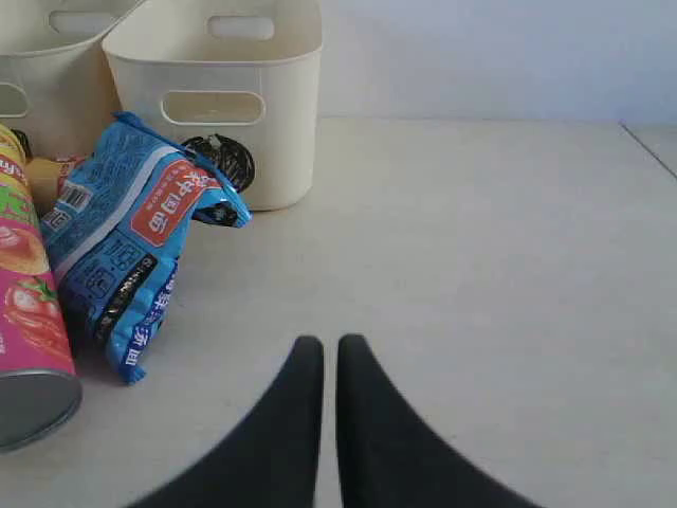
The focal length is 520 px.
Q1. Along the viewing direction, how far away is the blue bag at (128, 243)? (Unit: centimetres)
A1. Around 33.3 cm.

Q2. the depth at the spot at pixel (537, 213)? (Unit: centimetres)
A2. Approximately 50.2 cm.

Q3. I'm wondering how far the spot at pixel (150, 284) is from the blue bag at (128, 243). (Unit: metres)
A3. Estimated: 0.031 m.

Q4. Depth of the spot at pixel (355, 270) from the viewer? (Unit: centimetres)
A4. Estimated at 42.4 cm.

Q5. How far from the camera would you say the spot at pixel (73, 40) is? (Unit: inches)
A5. That's 24.5 in.

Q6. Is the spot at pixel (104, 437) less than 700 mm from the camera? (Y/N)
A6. Y

